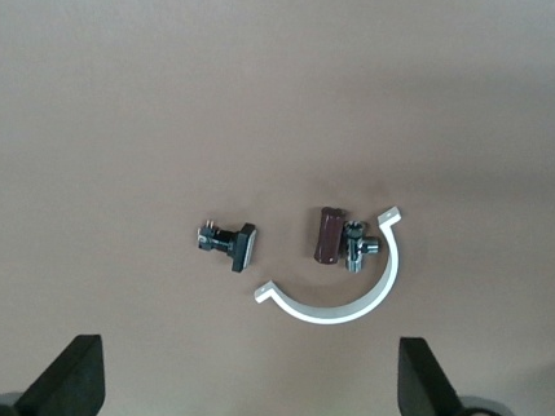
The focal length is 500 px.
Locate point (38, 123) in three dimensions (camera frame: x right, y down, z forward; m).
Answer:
(-0.270, -0.096, 0.560)

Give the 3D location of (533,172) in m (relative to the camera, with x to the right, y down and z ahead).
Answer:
(0.292, -0.041, 0.565)

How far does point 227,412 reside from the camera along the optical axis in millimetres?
699

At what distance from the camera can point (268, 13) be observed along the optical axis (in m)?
0.51

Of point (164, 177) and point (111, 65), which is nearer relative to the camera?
point (111, 65)

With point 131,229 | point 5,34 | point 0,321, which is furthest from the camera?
point 0,321

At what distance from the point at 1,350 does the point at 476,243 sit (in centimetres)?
62.2

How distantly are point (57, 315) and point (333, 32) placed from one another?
487mm

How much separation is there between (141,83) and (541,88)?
1.427 ft

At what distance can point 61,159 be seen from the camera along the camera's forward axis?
57.4 cm

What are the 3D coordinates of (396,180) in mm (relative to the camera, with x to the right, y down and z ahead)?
(136, -32, 573)

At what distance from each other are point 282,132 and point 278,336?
0.27 meters

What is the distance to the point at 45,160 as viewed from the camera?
0.57 metres

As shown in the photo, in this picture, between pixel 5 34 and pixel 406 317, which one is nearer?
pixel 5 34

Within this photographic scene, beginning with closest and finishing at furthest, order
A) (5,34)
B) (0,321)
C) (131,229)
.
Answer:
1. (5,34)
2. (131,229)
3. (0,321)

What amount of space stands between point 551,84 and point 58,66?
21.06 inches

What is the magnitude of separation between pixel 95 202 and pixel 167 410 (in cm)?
30.9

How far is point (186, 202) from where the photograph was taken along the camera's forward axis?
0.59 metres

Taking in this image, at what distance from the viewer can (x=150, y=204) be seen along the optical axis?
1.943 ft

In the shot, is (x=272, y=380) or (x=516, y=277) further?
(x=272, y=380)

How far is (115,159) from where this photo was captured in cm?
57.3

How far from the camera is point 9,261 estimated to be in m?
0.62

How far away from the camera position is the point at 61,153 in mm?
572
